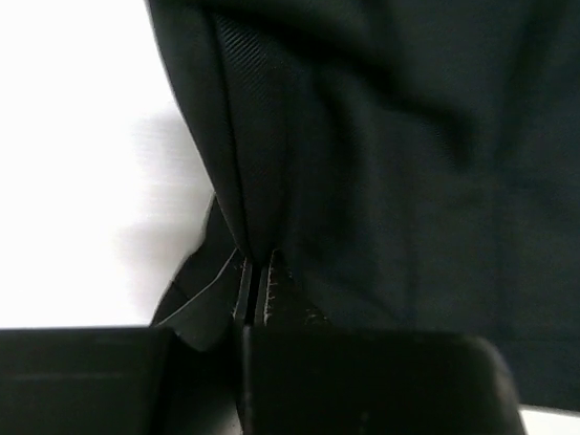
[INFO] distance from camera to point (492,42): 14 cm.
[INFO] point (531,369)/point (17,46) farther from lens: Point (531,369).
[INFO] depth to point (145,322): 20 cm.
